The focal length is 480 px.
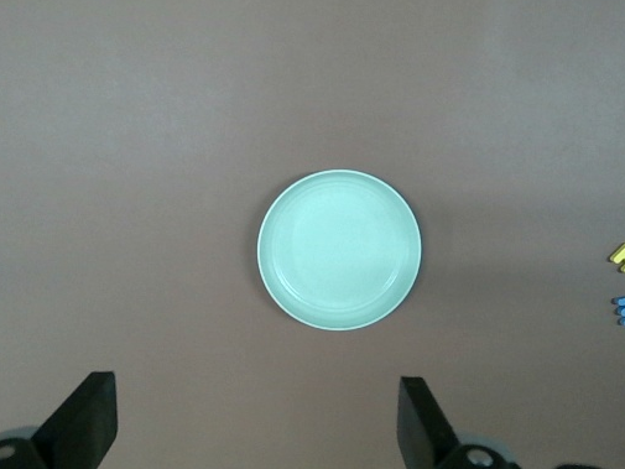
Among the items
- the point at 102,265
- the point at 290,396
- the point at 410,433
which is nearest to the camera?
the point at 410,433

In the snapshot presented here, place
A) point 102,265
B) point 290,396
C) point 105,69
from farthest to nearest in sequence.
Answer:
1. point 290,396
2. point 102,265
3. point 105,69

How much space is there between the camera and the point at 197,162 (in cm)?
58.9

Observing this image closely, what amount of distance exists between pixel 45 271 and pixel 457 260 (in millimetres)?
531

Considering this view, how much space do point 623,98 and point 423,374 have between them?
0.425 m

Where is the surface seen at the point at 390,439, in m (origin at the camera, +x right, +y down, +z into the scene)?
(0.104, 0.277, 0.659)

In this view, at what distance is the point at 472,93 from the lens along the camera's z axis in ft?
1.934

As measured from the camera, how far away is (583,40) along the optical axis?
58.5 cm

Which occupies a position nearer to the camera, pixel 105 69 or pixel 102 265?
pixel 105 69

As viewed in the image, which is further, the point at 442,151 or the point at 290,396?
the point at 290,396

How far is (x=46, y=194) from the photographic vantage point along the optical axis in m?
0.587

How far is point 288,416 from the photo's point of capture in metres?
0.648

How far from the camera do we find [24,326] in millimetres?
613

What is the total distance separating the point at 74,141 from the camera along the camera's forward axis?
1.897ft

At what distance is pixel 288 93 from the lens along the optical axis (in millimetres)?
580

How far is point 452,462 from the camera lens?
4.27 inches

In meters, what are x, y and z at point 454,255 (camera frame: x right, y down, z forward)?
(0.180, 0.026, 0.622)

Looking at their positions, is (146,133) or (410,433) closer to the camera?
(410,433)

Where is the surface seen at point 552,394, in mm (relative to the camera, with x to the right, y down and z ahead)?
(319, 212, 658)

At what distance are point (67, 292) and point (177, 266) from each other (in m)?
0.150

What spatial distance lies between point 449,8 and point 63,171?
515 millimetres

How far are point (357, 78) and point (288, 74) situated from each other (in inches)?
3.26

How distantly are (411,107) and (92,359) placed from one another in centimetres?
52.5
